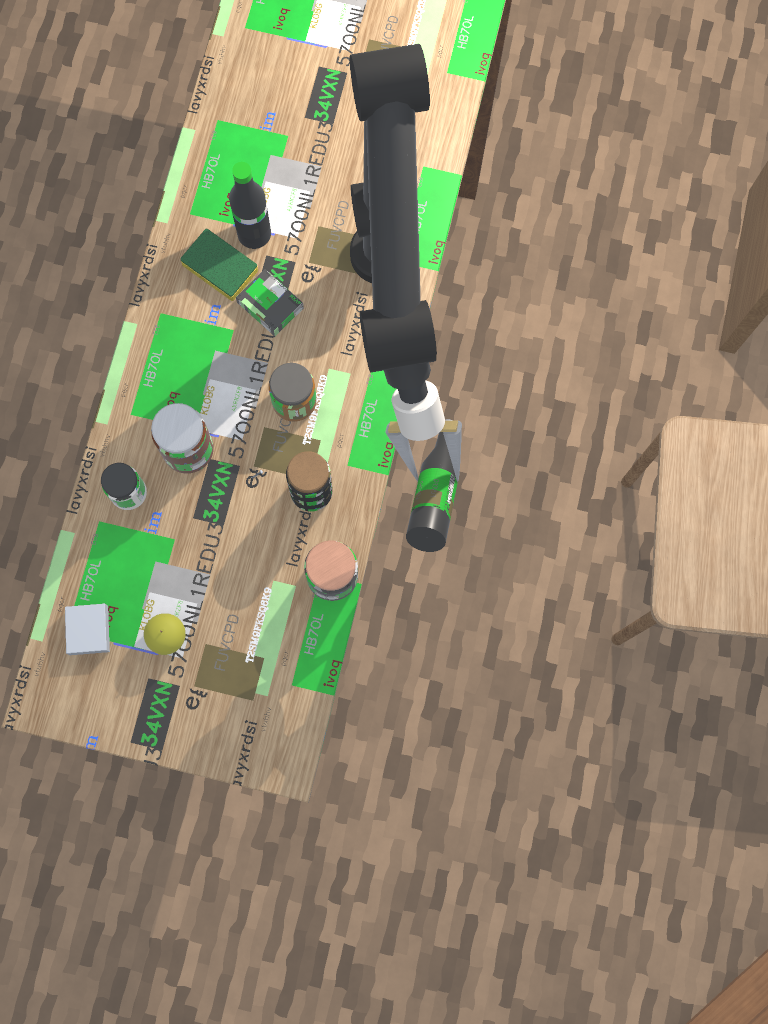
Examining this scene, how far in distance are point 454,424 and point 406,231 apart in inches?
12.05

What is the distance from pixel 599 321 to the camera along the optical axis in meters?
3.123

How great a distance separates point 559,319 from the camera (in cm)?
312.3

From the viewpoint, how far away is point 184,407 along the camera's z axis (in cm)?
202.7

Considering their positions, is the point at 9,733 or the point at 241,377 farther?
the point at 9,733

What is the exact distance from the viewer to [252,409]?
2167mm

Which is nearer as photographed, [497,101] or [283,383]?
[283,383]

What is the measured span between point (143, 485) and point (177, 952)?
4.032 feet

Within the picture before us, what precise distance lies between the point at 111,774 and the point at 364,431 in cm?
117.5

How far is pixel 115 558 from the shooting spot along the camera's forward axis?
2107 mm

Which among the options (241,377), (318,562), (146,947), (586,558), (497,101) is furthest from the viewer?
(497,101)

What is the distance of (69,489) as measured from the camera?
3.012 m

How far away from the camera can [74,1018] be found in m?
2.756

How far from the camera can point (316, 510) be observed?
6.960 ft

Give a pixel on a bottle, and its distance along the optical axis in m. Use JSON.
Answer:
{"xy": [249, 208], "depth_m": 2.087}

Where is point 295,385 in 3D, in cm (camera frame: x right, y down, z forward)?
(-14.5, -20.7, 207.3)

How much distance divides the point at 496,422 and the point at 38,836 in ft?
4.685

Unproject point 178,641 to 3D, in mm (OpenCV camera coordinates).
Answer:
(-330, 208, 2031)
